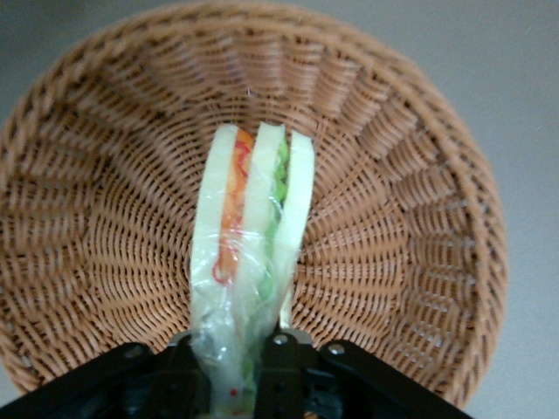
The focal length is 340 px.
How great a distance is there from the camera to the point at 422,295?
21.2 centimetres

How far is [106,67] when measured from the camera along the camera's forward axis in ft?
0.565

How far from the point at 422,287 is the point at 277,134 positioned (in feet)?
0.435

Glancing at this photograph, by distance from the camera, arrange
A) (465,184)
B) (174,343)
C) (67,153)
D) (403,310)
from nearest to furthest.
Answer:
(174,343), (465,184), (67,153), (403,310)

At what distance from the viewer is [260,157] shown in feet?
0.513

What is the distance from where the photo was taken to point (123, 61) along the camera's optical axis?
0.172m

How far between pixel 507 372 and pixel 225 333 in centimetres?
22.3

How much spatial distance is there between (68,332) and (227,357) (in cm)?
16.0

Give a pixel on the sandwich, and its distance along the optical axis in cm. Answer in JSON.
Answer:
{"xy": [249, 227], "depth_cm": 14.5}

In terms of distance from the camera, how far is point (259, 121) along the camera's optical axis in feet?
0.696

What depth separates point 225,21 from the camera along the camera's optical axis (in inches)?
6.36

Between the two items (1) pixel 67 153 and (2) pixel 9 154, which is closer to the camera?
(2) pixel 9 154

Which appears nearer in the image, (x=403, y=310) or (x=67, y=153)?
(x=67, y=153)

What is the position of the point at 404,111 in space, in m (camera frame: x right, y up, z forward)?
(0.062, 0.052, 0.171)

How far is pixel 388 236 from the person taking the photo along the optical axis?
219mm

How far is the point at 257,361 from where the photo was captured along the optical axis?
0.134m

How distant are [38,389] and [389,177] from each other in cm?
19.2

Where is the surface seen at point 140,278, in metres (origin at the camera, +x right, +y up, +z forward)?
(-0.098, -0.044, 0.234)
